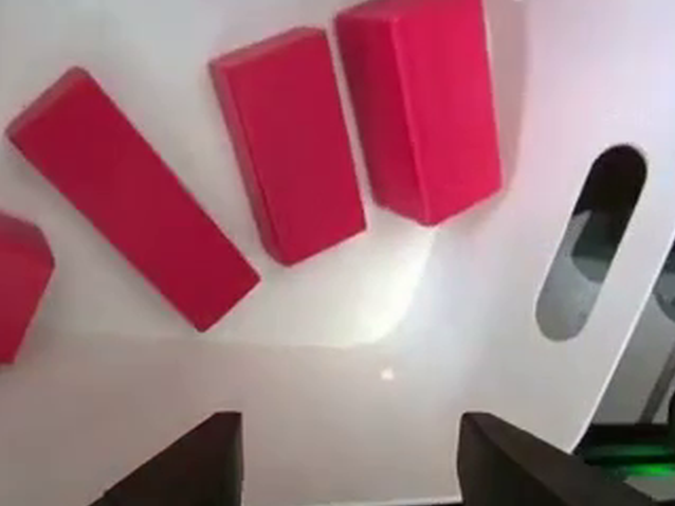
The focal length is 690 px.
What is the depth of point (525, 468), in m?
0.082
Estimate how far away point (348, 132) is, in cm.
20.1
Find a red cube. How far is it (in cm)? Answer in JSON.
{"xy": [411, 34], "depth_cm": 16.7}
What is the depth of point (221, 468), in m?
0.085
